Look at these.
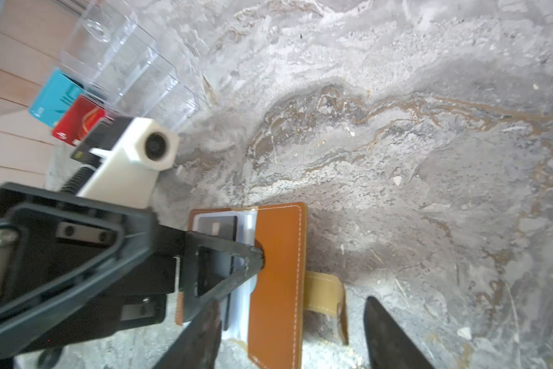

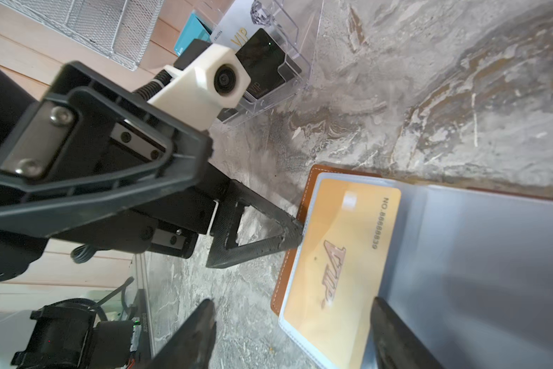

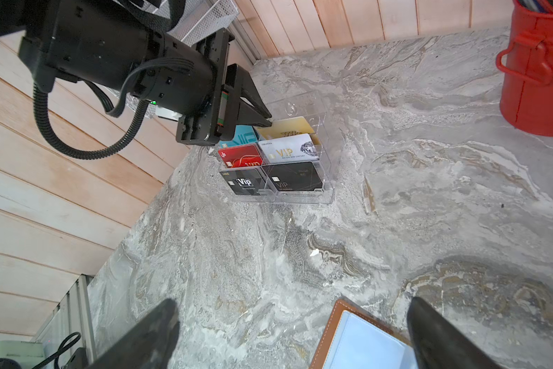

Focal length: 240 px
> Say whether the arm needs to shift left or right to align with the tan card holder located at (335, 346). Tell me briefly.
Going by the photo, right.
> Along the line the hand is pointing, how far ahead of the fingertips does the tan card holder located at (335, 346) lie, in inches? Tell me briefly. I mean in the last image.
2.7 inches.
